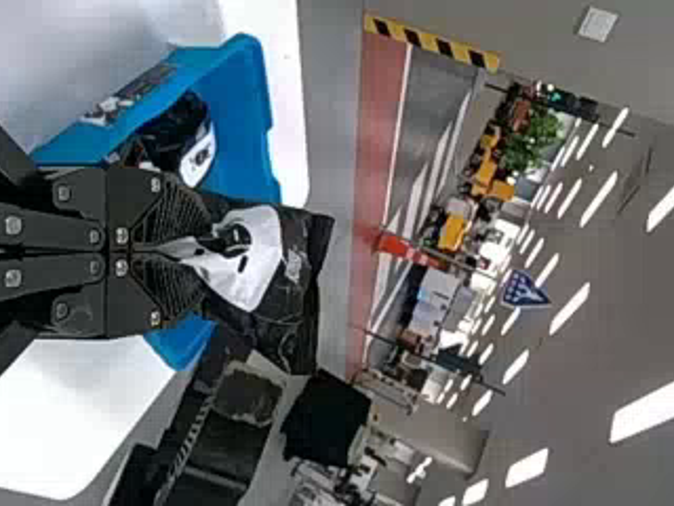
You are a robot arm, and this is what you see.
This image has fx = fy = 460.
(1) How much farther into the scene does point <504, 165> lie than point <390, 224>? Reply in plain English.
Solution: Behind point <390, 224>, at a greater camera distance, sits point <504, 165>, by 4.76 m.
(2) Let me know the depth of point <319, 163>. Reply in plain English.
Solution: Point <319, 163> lies at roughly 2.95 m from the camera.
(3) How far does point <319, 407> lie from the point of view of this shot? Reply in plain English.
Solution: The picture puts point <319, 407> at a depth of 4.72 m.
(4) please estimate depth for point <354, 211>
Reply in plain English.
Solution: Point <354, 211> has a depth from the camera of 3.98 m.
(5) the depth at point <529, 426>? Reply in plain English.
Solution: The distance from the camera to point <529, 426> is 5.33 m.
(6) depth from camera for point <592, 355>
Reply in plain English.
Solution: Point <592, 355> has a depth from the camera of 4.51 m.
